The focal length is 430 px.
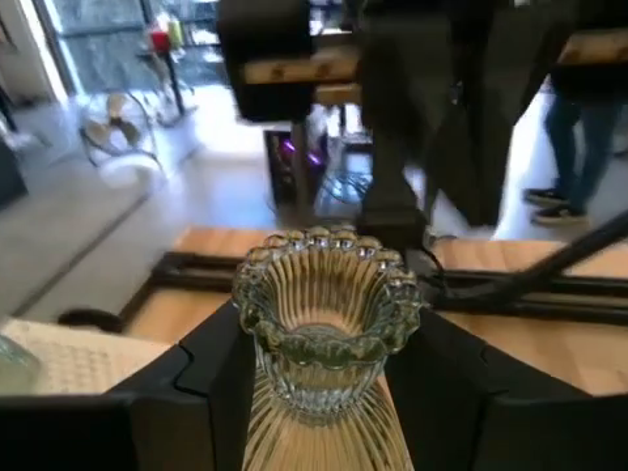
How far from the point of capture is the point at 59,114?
4.910 m

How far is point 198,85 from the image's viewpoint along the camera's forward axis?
16.086ft

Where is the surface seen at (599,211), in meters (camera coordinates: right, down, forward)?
(1.573, -0.133, 2.451)

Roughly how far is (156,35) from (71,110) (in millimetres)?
1576

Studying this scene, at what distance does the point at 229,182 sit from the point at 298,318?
3.190m

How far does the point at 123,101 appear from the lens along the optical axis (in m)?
3.883

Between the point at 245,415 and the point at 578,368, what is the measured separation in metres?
0.548

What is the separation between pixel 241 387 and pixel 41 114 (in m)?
6.123

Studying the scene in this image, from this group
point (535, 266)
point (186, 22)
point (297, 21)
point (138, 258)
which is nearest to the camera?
point (297, 21)

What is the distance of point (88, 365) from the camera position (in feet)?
1.143

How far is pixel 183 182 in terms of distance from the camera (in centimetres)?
328.9

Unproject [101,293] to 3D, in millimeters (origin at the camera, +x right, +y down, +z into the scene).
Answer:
(-1116, 305, 2134)

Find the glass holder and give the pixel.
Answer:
(327, 329)

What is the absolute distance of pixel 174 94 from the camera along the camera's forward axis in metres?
4.750

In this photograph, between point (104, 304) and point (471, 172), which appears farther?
point (104, 304)

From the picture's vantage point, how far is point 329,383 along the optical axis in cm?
8.8

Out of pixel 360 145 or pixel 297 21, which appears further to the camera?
pixel 360 145

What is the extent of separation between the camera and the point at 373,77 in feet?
0.546
